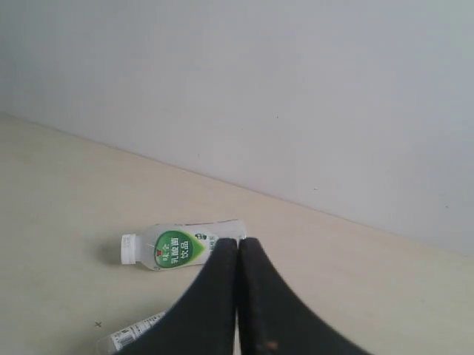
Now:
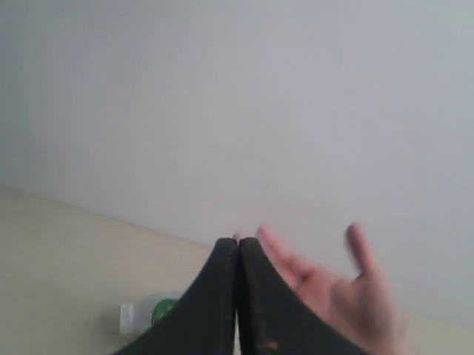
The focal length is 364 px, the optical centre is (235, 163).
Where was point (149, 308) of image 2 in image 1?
[151, 240]
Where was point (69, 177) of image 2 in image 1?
[62, 101]
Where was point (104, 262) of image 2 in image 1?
[104, 191]
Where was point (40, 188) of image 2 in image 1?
[32, 112]
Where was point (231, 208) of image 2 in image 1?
[237, 136]
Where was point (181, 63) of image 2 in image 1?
out of view
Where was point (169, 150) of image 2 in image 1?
[168, 71]
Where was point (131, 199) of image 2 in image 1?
[129, 126]
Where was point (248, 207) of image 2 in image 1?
[255, 136]
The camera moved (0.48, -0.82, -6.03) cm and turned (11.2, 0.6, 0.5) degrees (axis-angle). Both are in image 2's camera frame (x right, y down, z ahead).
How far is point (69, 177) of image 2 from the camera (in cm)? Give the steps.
Match in image 1: (62, 101)
Lens distortion: small
Without the rotation = (62, 101) rotated by (-11.2, -0.6, -0.5) degrees = (59, 174)
Disparity in x = 59 - 69 = -10 px
Pixels from centre = 59 - 235 = -176 px
Depth = (focal length * move right - pixels from centre * move ahead) / disparity = (364 * 0.48 - (-176) * (-6.03)) / (-10) = (174.72 - 1061.28) / (-10) = -886.56 / (-10) = 88.7 cm
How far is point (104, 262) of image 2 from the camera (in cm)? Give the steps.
Match in image 1: (104, 191)
Lens distortion: small
Without the rotation = (104, 191) rotated by (-11.2, -0.6, -0.5) degrees = (95, 266)
Disparity in x = 95 - 104 = -9 px, too small to triangulate
Depth by eye: about 70.9 cm
